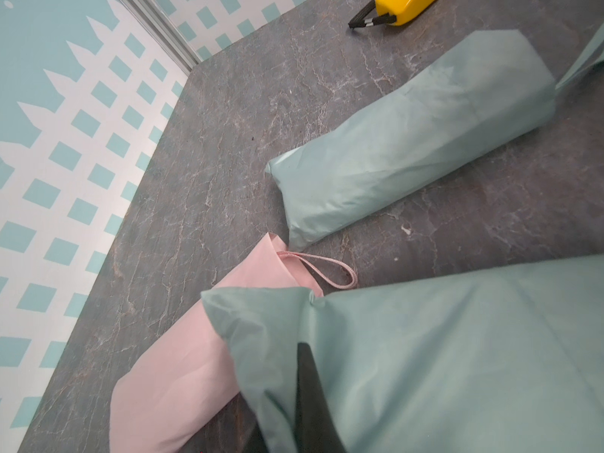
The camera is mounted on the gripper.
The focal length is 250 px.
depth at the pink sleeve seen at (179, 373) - 6.3 inches.
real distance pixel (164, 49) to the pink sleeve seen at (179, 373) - 23.4 inches.
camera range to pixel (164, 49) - 19.9 inches.
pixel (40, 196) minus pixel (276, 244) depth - 5.4 inches.
